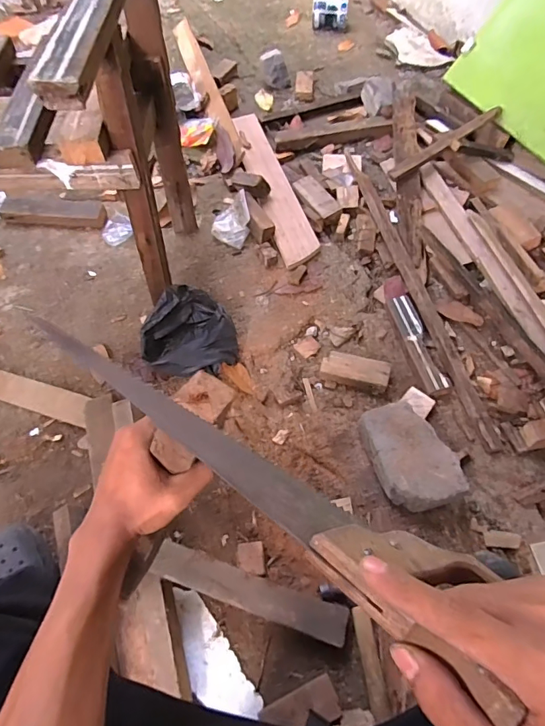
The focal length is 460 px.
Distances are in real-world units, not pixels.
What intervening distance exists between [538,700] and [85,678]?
27.2 centimetres

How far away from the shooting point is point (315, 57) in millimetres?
1613

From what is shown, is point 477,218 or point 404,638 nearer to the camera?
point 404,638

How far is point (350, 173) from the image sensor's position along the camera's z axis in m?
1.257

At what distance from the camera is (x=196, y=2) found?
1.818m

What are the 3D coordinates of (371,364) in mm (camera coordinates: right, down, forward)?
(207, 4, 954)

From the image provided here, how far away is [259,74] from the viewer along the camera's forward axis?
1574mm

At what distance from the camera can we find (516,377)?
38.66 inches

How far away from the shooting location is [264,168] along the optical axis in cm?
128.1

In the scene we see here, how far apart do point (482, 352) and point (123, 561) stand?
0.895m

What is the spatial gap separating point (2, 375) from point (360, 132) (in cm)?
117.3

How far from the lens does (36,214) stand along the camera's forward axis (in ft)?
3.976

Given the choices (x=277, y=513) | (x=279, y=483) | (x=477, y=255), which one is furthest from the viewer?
(x=477, y=255)

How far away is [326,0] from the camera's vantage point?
1.622 m

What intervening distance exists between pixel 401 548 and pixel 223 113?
1.385 m

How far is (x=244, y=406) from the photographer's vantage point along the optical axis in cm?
98.0

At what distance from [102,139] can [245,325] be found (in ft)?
1.608

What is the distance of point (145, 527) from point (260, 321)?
0.738m

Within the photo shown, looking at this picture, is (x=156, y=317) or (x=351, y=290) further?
(x=351, y=290)

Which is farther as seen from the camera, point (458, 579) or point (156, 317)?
point (156, 317)

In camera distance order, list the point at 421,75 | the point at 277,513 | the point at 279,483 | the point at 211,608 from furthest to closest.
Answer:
the point at 421,75
the point at 211,608
the point at 279,483
the point at 277,513

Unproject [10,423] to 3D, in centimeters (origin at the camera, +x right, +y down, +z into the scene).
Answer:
(-53.9, 12.5, 93.1)

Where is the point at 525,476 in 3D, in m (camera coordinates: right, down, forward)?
(0.489, 0.220, 0.887)
